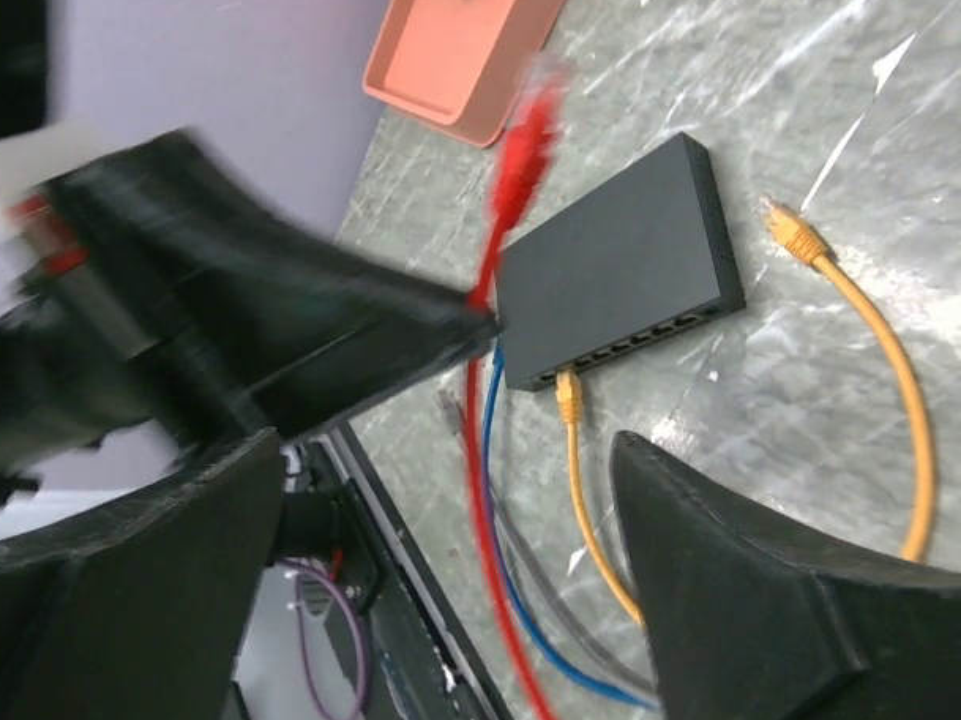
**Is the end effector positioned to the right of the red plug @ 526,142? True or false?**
False.

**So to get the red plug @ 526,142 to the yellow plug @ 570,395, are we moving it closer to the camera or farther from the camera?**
Farther.

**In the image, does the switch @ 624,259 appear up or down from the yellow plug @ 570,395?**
Up.

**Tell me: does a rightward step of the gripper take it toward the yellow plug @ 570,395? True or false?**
True.

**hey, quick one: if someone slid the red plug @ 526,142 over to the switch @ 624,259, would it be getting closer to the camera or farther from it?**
Farther.

